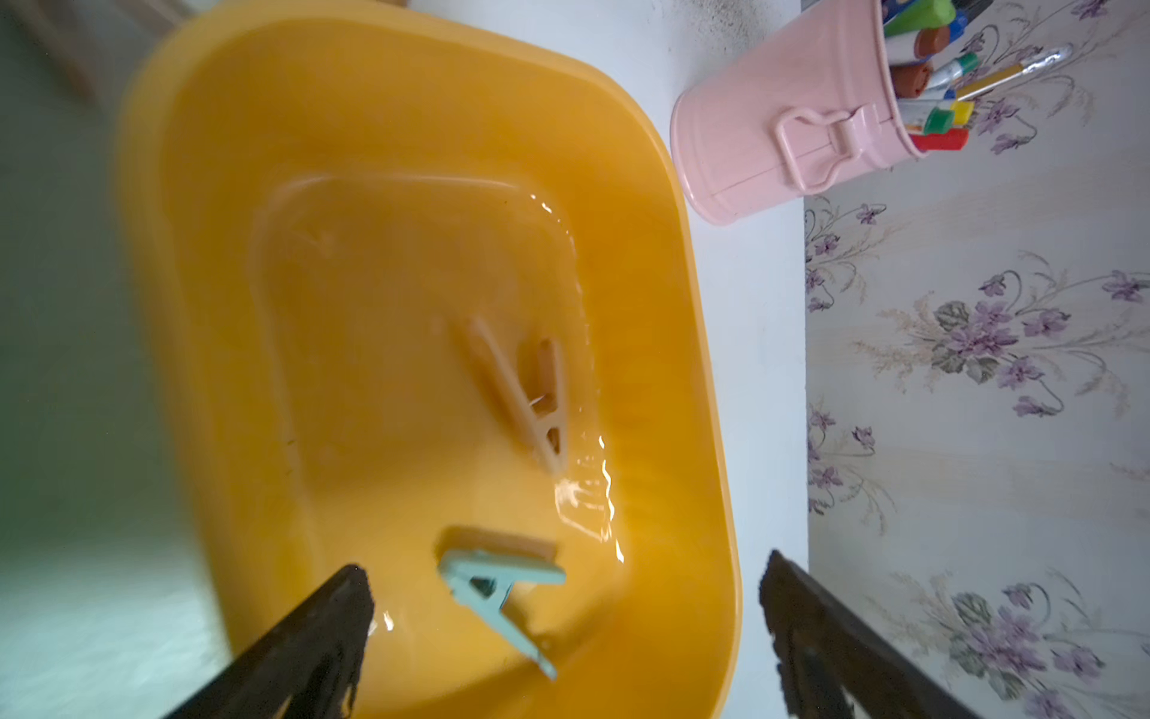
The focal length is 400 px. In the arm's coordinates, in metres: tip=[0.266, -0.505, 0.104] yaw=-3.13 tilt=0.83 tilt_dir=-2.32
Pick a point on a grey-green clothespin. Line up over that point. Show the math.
Grey-green clothespin: at (497, 592)
Where the gripper would land: (441, 507)
Offset right in the image ~ 0.022 m
Offset up in the image ~ -0.034 m
Image right, in the arm's axes = (cos(yaw), sin(yaw)) = (cos(-3.13), sin(-3.13)) = (-1.000, -0.012)
Image up, in the arm's axes = (-sin(yaw), cos(yaw)) = (0.012, -1.000)
Move = offset right * image right + offset up * image up = 0.022 * (-1.000, -0.012) + (-0.034) * (0.012, -1.000) = (-0.022, 0.034) m
Goal = tip + move = (0.266, -0.505) + (-0.022, 0.034) = (0.244, -0.471) m
Length of the move = sqrt((-0.022)**2 + 0.034**2) = 0.040 m
Lined up before the move (within 0.02 m)? 0.040 >= 0.02, so no
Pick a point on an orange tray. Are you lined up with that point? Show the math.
Orange tray: at (186, 311)
Where the gripper would land: (441, 507)
Offset right in the image ~ -0.073 m
Offset up in the image ~ 0.057 m
Image right, in the arm's axes = (cos(yaw), sin(yaw)) = (cos(-3.13), sin(-3.13)) = (-1.000, -0.012)
Image up, in the arm's axes = (-sin(yaw), cos(yaw)) = (0.012, -1.000)
Move = offset right * image right + offset up * image up = -0.073 * (-1.000, -0.012) + 0.057 * (0.012, -1.000) = (0.074, -0.056) m
Goal = tip + move = (0.266, -0.505) + (0.074, -0.056) = (0.340, -0.561) m
Length of the move = sqrt(0.074**2 + (-0.056)**2) = 0.093 m
Lined up (within 0.02 m)? 0.093 >= 0.02, so no
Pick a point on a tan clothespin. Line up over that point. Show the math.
Tan clothespin: at (549, 419)
Where the gripper would land: (441, 507)
Offset right in the image ~ 0.048 m
Offset up in the image ~ 0.031 m
Image right, in the arm's axes = (cos(yaw), sin(yaw)) = (cos(-3.13), sin(-3.13)) = (-1.000, -0.012)
Image up, in the arm's axes = (-sin(yaw), cos(yaw)) = (0.012, -1.000)
Move = offset right * image right + offset up * image up = 0.048 * (-1.000, -0.012) + 0.031 * (0.012, -1.000) = (-0.048, -0.032) m
Goal = tip + move = (0.266, -0.505) + (-0.048, -0.032) = (0.218, -0.537) m
Length of the move = sqrt((-0.048)**2 + (-0.032)**2) = 0.058 m
Lined up before the move (within 0.02 m)? 0.058 >= 0.02, so no
